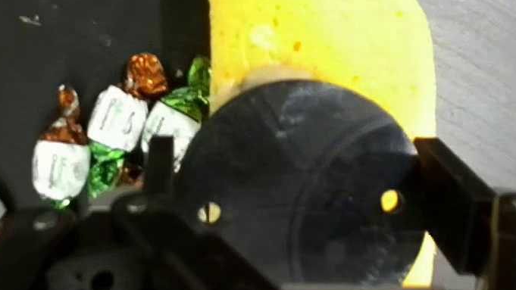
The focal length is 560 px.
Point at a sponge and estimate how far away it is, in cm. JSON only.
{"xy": [317, 16], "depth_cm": 16.4}
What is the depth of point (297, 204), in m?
0.14
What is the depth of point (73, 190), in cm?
21.7
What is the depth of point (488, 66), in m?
0.24
